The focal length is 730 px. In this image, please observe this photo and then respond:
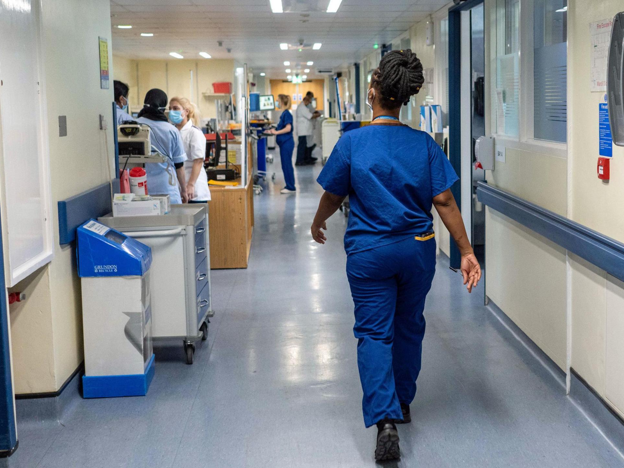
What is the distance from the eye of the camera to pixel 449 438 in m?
2.90

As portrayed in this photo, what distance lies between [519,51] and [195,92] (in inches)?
528

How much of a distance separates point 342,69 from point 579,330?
56.3ft

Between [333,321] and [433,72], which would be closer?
[333,321]

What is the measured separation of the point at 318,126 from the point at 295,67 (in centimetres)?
174

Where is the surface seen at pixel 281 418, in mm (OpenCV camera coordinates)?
(-129, 792, 3162)

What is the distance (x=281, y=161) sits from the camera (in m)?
12.0

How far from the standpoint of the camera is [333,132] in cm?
1389

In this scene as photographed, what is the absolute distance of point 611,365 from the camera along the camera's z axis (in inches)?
110

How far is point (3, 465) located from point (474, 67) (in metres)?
5.64

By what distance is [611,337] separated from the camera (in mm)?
2788

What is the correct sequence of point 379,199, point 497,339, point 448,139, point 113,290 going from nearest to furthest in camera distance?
point 379,199
point 113,290
point 497,339
point 448,139

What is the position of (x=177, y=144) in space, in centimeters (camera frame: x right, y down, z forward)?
(-95, -63, 522)

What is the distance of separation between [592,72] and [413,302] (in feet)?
3.72

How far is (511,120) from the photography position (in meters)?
4.31

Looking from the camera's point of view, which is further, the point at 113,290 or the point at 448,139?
the point at 448,139

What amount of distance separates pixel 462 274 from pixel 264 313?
7.58ft

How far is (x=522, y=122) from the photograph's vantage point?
13.0 ft

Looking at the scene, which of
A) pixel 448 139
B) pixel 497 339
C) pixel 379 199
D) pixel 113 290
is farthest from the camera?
pixel 448 139

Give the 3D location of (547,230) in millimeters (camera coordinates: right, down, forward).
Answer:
(1083, -17, 3329)

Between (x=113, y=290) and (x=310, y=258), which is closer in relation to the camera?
(x=113, y=290)

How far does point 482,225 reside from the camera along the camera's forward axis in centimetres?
737

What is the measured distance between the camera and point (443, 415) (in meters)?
3.14
